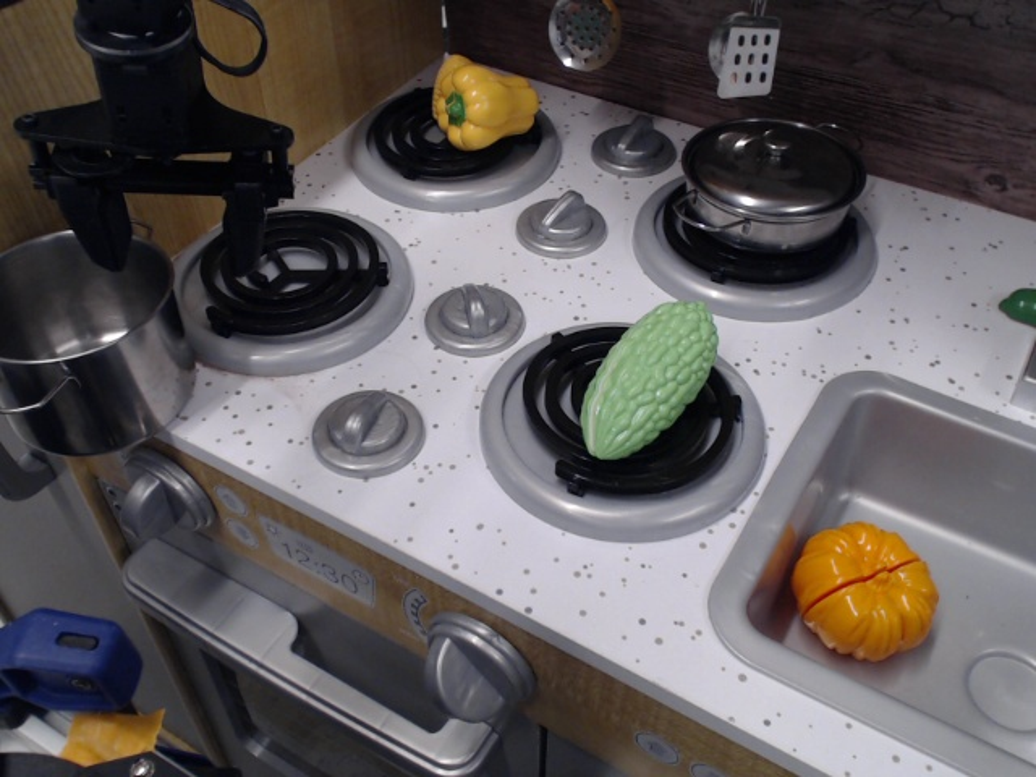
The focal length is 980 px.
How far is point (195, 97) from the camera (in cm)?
38.1
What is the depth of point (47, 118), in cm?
37.6
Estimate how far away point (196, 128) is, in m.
0.38
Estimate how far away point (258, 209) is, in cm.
39.5
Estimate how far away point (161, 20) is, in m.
0.33
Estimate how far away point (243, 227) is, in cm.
40.1
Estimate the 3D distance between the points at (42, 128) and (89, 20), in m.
0.06
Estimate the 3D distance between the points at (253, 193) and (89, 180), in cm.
6.3
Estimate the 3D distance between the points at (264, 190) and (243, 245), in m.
0.03
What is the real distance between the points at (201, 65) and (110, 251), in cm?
8.6
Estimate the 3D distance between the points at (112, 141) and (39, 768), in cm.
22.6
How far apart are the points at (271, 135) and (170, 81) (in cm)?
4.5
